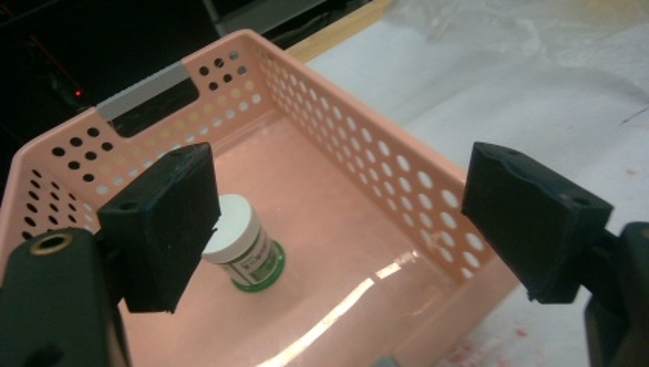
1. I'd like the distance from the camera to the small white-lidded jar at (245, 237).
18.1 cm
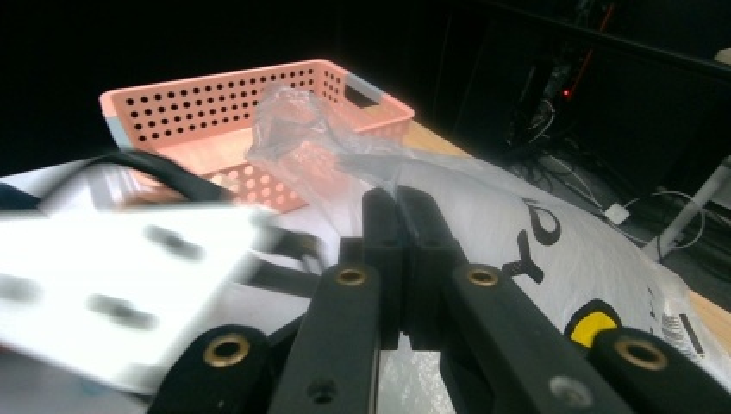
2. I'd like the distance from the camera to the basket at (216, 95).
48.2 cm
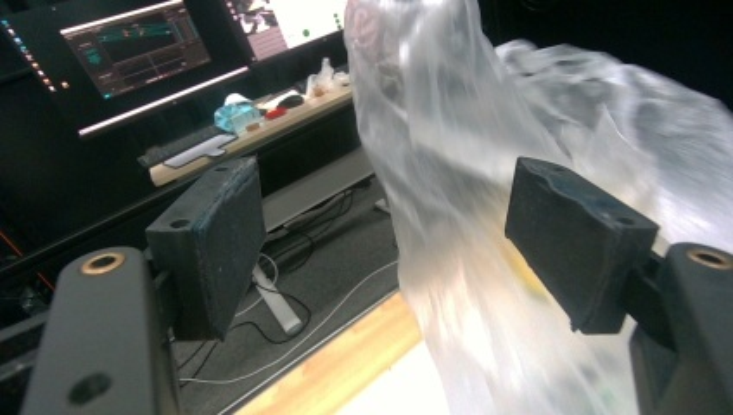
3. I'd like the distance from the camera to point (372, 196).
213.6 cm
